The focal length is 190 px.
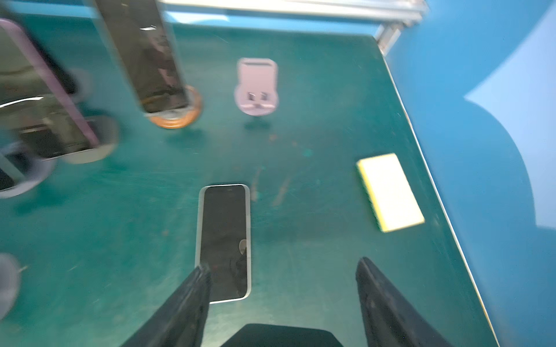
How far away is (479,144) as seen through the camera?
323 mm

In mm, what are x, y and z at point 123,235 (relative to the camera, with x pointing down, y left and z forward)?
(99, 219, 275)

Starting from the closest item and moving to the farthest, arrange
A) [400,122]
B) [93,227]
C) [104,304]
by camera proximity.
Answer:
[104,304], [93,227], [400,122]

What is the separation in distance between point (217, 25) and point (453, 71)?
496 millimetres

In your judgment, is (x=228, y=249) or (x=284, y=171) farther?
(x=284, y=171)

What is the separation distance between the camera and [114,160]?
312 millimetres

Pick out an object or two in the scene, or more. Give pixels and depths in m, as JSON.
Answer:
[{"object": "yellow sponge", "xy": [389, 192], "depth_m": 0.326}, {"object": "flat phone", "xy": [224, 240], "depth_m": 0.284}]

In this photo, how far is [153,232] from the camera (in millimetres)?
281

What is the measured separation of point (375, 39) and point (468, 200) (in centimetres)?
40.8

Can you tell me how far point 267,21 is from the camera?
0.461m

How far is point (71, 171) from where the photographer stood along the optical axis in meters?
0.298

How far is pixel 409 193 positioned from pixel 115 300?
1.474 ft

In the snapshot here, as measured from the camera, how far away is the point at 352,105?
41.8 cm

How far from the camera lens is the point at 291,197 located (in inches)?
12.83

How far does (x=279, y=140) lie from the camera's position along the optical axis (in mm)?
363

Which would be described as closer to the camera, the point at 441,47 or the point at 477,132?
the point at 477,132

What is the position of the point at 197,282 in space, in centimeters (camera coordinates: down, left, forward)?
(4.8, 3.4, 8.1)

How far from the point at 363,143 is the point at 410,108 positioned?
0.165 m
